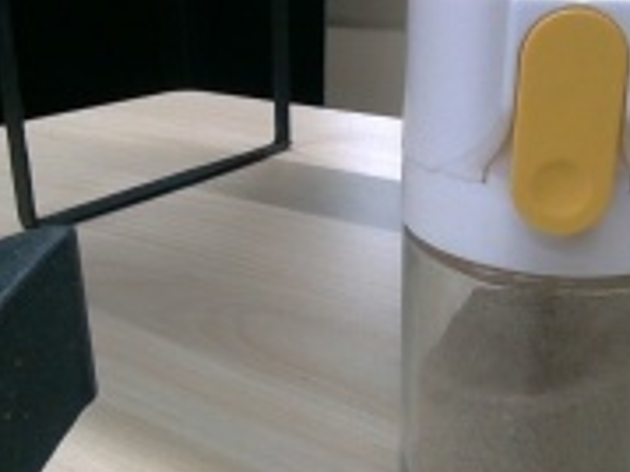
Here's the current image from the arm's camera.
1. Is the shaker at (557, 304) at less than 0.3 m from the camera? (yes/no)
Yes.
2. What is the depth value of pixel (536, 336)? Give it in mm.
171 mm.
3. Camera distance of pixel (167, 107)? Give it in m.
0.779 m.
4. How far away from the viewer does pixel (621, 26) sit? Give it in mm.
137 mm.
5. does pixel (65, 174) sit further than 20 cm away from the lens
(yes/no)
Yes.
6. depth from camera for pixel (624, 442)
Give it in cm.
18.3 cm.
